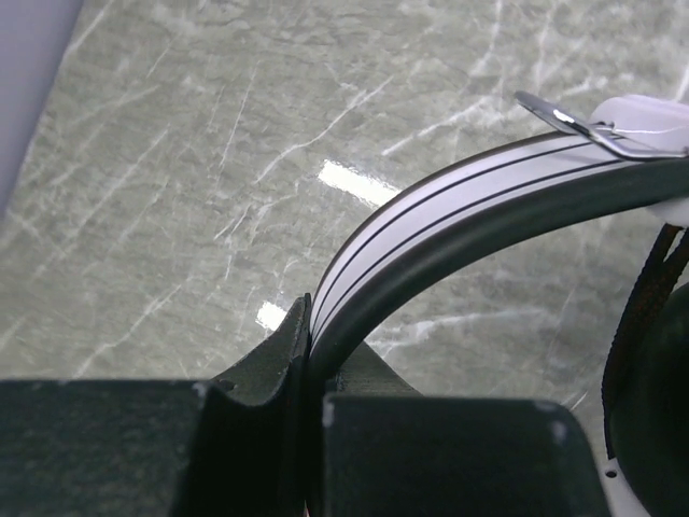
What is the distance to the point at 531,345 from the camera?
28.6 centimetres

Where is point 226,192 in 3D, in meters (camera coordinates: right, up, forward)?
(-0.094, 0.056, 0.341)

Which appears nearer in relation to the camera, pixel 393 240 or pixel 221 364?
pixel 393 240

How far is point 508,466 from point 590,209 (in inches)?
2.24

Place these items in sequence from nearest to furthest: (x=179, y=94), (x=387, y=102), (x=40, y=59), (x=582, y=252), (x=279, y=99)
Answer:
(x=582, y=252)
(x=387, y=102)
(x=279, y=99)
(x=179, y=94)
(x=40, y=59)

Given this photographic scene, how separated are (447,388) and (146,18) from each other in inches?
15.39

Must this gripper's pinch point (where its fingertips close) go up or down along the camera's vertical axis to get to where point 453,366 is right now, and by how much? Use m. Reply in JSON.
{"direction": "down", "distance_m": 0.057}

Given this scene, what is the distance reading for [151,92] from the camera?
35.8cm

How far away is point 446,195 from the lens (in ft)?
0.274

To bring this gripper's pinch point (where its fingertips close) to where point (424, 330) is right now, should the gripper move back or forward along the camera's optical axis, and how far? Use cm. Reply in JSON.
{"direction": "forward", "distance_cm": 15.4}

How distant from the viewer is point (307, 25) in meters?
0.325

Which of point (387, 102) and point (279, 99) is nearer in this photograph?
point (387, 102)

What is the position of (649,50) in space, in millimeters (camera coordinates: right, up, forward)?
(198, 137, 270)

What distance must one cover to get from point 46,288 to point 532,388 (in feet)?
1.375

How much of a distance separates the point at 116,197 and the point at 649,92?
412 mm

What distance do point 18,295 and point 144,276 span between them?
0.463ft

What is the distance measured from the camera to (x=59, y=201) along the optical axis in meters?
0.382

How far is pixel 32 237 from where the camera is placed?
15.31 inches

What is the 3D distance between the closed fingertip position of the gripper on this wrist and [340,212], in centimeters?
17.7

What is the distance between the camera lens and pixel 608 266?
27.5 cm

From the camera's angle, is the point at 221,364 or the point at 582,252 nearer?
the point at 582,252

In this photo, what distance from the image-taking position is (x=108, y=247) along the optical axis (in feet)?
1.209

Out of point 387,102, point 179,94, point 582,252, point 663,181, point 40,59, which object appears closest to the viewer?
point 663,181

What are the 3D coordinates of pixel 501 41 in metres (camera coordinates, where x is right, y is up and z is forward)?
(0.110, 0.153, 0.291)

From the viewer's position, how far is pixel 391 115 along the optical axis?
0.309 m

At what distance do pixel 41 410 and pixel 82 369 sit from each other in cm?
41.2

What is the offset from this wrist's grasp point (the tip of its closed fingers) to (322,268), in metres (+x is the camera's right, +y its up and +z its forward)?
(-0.010, 0.012, 0.172)
